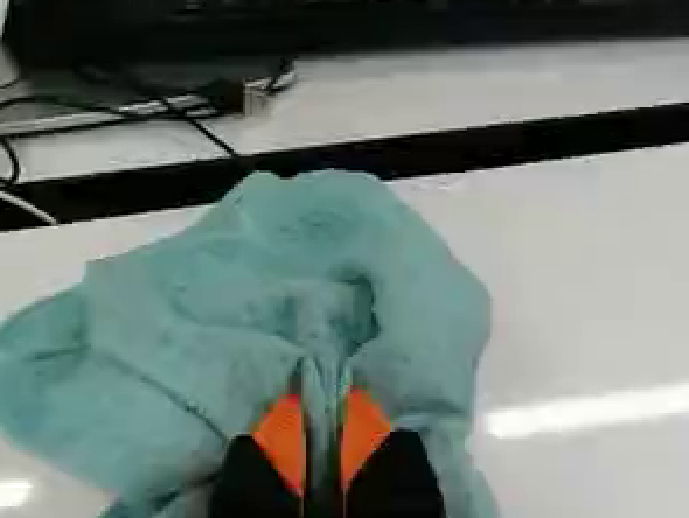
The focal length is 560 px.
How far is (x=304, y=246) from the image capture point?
234 millimetres

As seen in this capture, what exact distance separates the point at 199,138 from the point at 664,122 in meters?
0.258

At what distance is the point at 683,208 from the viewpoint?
11.34 inches

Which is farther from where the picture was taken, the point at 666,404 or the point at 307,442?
the point at 666,404

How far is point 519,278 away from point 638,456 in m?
0.087

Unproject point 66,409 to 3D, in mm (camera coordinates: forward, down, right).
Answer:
(197, 56, -103)

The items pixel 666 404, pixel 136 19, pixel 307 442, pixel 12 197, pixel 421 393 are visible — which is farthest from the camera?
pixel 136 19

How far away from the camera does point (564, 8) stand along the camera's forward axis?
34.4 cm

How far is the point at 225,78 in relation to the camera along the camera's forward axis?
0.315m

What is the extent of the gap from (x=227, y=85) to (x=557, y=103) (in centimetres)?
18.1

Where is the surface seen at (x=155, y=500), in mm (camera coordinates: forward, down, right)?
(181, 83, -65)

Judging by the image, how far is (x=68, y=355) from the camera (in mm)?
210

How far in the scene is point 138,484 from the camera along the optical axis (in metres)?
0.182

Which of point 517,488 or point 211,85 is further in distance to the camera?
point 211,85

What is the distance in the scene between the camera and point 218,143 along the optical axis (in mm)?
295

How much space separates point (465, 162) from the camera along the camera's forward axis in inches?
12.55

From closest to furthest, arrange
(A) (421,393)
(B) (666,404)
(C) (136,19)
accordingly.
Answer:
1. (A) (421,393)
2. (B) (666,404)
3. (C) (136,19)

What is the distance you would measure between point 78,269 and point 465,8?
253 millimetres

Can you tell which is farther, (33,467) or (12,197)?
(12,197)

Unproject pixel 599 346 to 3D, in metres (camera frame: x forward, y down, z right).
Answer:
(0.236, 0.037, 0.106)

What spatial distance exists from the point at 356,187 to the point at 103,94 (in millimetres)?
156

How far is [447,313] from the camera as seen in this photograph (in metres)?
0.219
